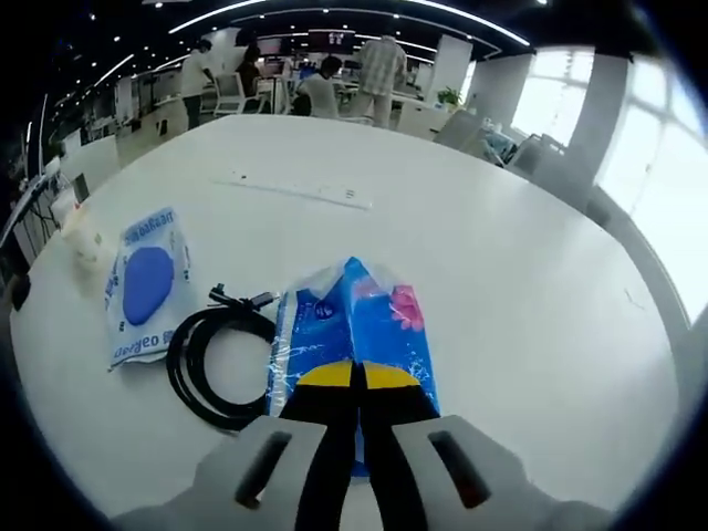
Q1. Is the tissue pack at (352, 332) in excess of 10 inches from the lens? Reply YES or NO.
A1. NO

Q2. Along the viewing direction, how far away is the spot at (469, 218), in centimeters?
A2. 39.1 centimeters

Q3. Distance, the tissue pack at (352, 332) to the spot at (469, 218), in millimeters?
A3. 359 millimeters

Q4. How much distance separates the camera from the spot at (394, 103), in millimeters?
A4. 2442 millimeters

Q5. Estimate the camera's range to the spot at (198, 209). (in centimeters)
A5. 29.0 centimeters

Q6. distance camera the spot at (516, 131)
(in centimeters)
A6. 285.9 centimeters

